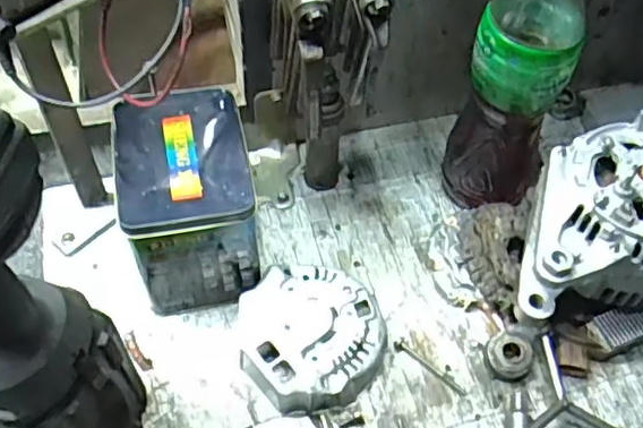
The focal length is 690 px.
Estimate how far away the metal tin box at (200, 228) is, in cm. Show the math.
Edge pixels: (168, 96), (208, 307)
Actual span ~ 17.1 cm
Span in the image = sqrt((208 - 168)**2 + (307 - 96)**2) = 215 px
Depth = focal length * actual span / span in the image = 690 * 17.1 / 215 = 54.9 cm
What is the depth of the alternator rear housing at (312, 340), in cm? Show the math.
Edge pixels: (238, 340), (387, 340)
Actual span ~ 11.6 cm
Span in the image = 387 - 238 = 149 px
Depth = focal length * actual span / span in the image = 690 * 11.6 / 149 = 53.7 cm
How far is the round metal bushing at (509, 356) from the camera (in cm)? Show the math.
Edge pixels: (508, 330), (508, 382)
Actual span ~ 4.0 cm
Span in the image = 382 - 330 = 52 px
Depth = focal length * actual span / span in the image = 690 * 4.0 / 52 = 53.1 cm
